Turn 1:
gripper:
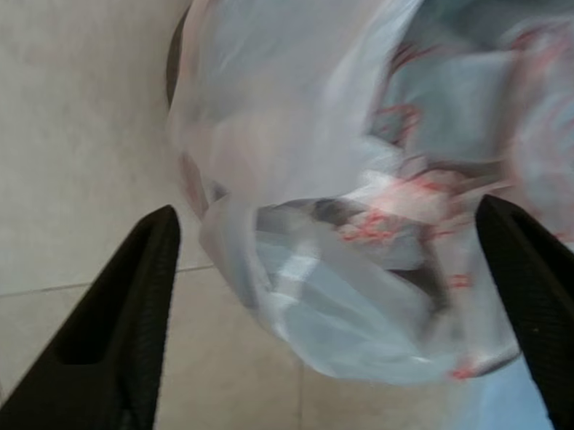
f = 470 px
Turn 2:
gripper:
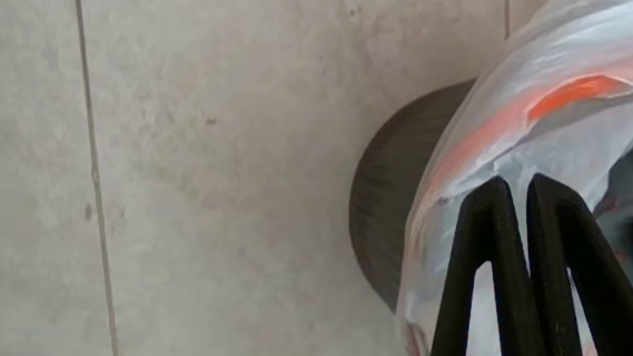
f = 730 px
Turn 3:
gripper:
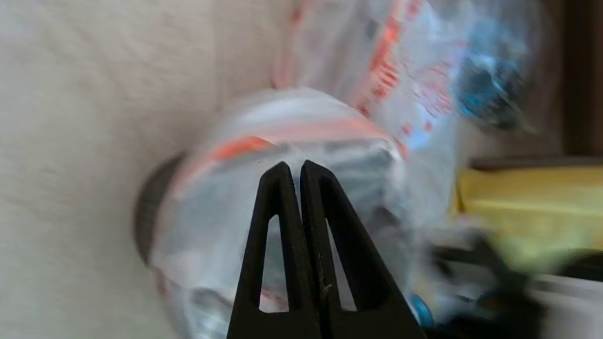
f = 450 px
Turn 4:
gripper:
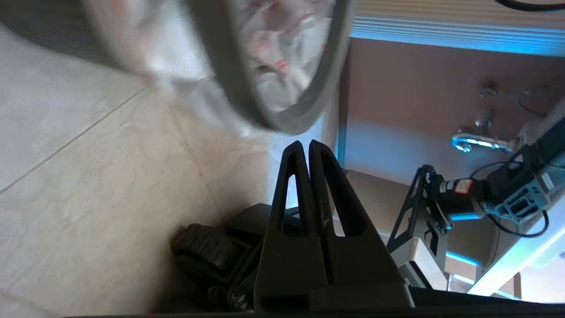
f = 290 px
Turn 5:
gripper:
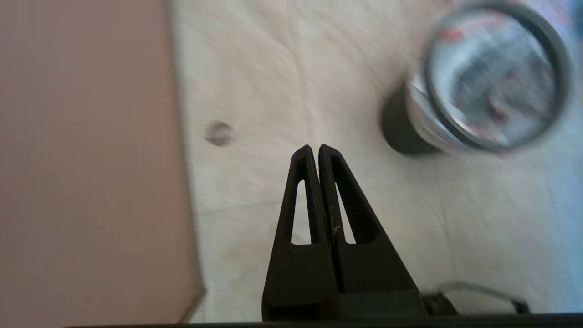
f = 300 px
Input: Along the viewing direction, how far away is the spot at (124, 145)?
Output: ~427 mm
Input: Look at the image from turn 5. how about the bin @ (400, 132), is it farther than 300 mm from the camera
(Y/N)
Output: Y
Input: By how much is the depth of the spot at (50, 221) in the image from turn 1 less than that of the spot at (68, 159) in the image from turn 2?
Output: 121 mm
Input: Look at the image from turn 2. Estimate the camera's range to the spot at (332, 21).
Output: ~553 mm
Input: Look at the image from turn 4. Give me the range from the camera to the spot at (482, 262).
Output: ~1198 mm
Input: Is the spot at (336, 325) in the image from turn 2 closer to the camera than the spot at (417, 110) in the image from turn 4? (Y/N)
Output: Y
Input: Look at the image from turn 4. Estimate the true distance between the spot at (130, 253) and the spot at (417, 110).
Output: ~1107 mm
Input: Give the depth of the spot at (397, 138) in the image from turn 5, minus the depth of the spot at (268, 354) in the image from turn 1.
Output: 152 mm
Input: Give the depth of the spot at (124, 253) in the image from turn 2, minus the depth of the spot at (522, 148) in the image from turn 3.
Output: -422 mm
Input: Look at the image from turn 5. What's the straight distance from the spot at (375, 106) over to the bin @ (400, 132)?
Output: ~132 mm
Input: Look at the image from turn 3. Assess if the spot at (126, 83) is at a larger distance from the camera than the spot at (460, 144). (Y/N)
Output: N
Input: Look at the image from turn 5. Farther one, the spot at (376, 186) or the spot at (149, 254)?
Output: the spot at (376, 186)
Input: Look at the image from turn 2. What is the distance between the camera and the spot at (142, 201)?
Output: ~536 mm
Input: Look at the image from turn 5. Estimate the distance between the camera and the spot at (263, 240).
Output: ~700 mm
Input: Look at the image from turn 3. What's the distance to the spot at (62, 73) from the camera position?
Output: ~535 mm
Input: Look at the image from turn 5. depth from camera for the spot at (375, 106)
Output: ~752 mm
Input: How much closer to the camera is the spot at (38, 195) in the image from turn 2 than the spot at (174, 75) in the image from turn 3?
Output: 87 mm
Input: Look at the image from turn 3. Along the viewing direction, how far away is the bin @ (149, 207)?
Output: ~580 mm
